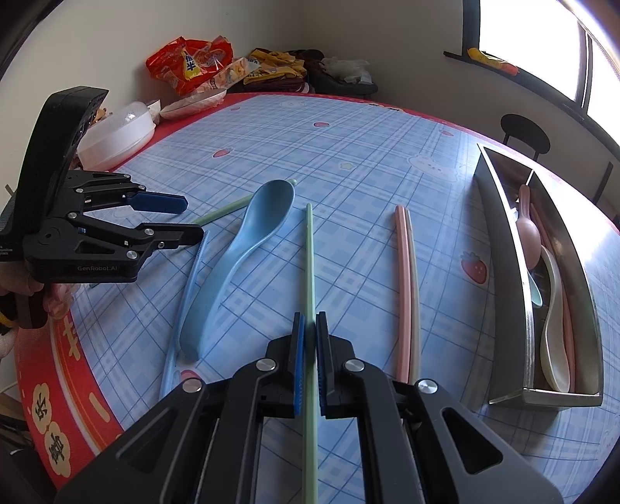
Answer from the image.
* **farther from camera (the point at x=288, y=249 vs the point at x=368, y=90):** The point at x=368, y=90.
* **the green chopstick seen at x=309, y=264 camera depth:** 15.8 centimetres.
* **the point at x=276, y=391 distance to camera:** 6.8 centimetres.
* **measured depth of the point at x=167, y=176:** 27.0 centimetres.
* **farther target (the point at x=271, y=129, the point at x=360, y=309):** The point at x=271, y=129.
* **the point at x=195, y=229 depth:** 17.1 centimetres.
